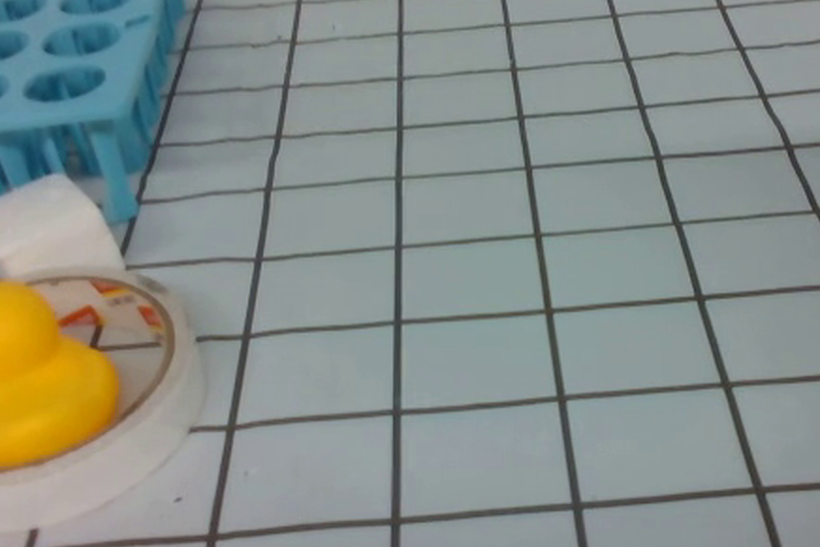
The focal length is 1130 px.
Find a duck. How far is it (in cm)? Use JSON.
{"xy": [36, 391], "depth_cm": 30.0}
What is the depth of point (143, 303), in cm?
34.2
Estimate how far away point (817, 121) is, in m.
0.422
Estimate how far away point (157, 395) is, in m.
0.308
